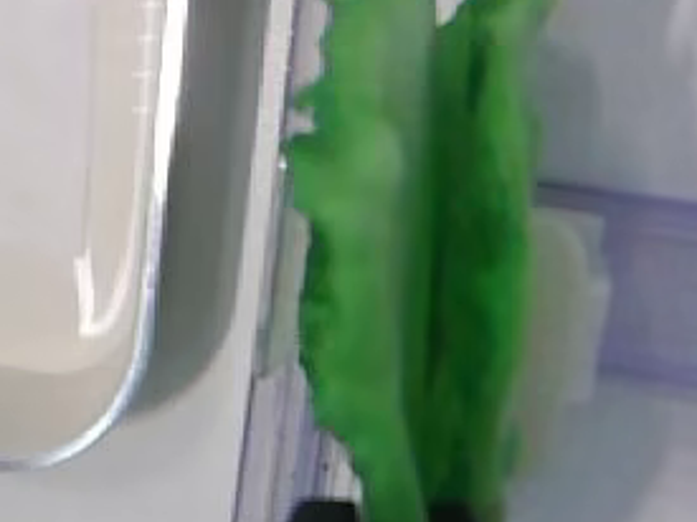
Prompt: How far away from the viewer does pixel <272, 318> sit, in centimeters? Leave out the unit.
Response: 23.3

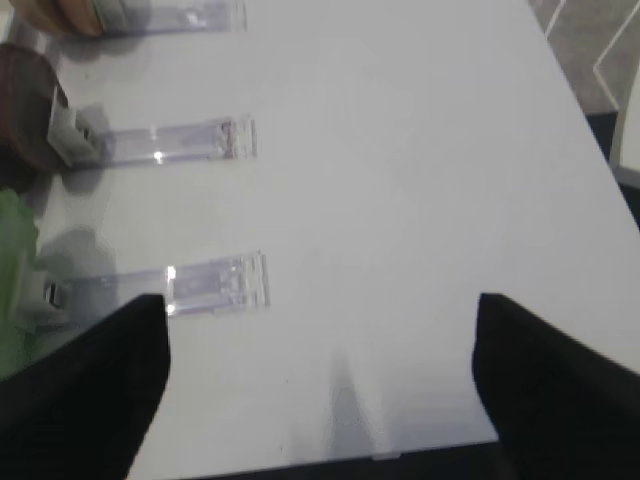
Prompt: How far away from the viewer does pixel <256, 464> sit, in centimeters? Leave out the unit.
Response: 28.0

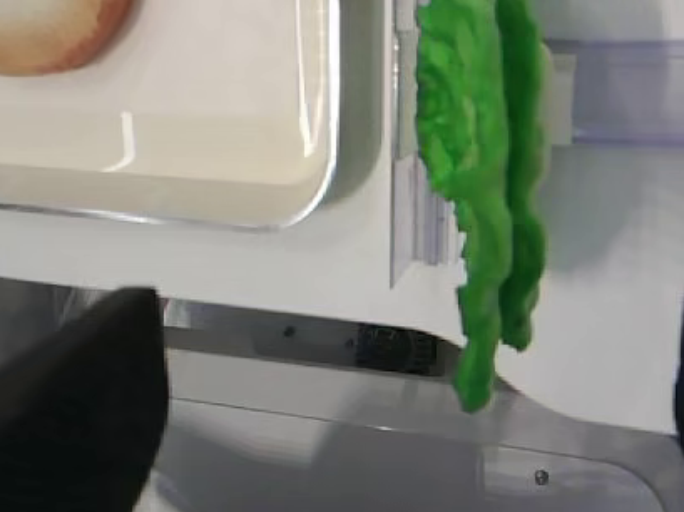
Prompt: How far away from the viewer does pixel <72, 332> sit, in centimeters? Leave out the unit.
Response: 10.7

